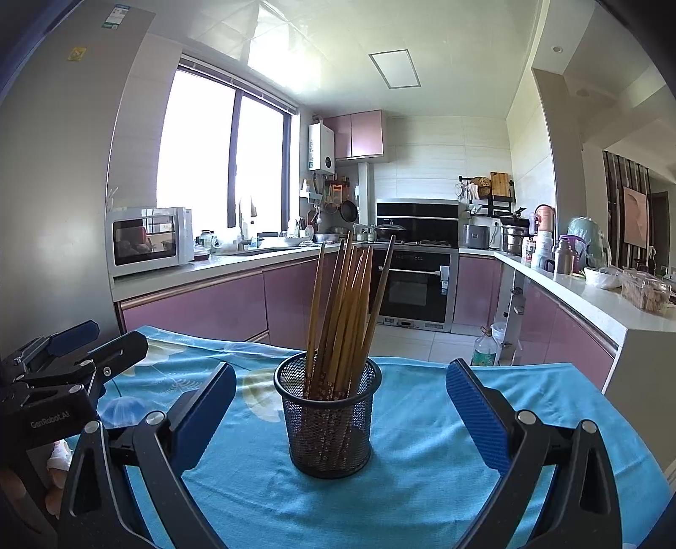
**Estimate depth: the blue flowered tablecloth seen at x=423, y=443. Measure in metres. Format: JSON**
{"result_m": 0.232}

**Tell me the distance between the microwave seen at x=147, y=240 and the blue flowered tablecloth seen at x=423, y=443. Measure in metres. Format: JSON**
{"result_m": 1.090}

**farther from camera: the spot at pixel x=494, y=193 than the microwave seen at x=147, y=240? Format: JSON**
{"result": true}

